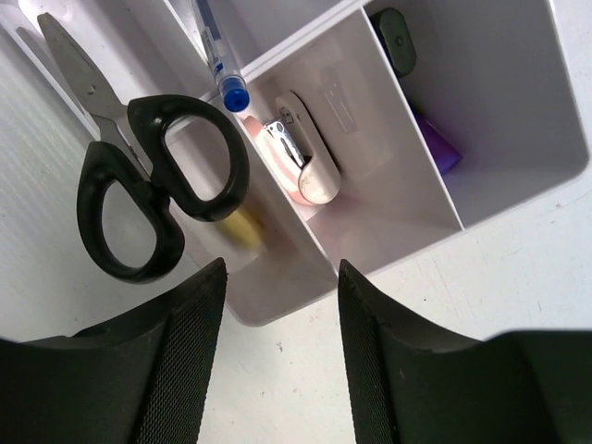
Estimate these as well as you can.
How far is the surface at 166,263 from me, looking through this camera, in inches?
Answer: 4.4
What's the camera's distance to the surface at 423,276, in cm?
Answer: 28.9
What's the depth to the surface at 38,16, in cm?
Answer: 17.4
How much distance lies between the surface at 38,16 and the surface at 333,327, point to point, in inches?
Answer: 10.0
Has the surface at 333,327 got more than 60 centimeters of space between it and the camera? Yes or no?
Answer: no
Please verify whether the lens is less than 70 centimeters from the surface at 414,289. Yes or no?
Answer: yes
